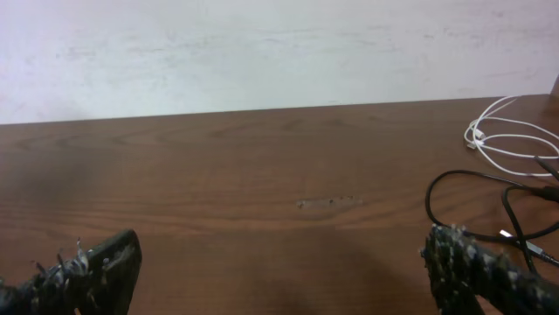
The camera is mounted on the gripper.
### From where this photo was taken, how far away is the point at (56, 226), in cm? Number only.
35.5

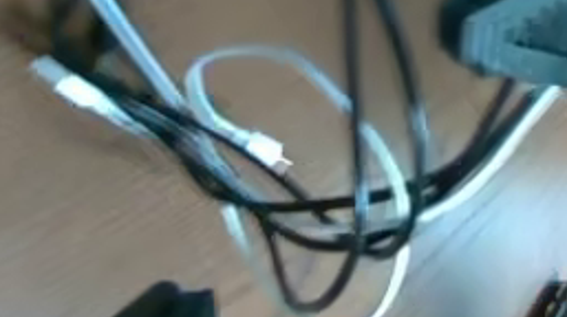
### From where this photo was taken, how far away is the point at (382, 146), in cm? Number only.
44.9

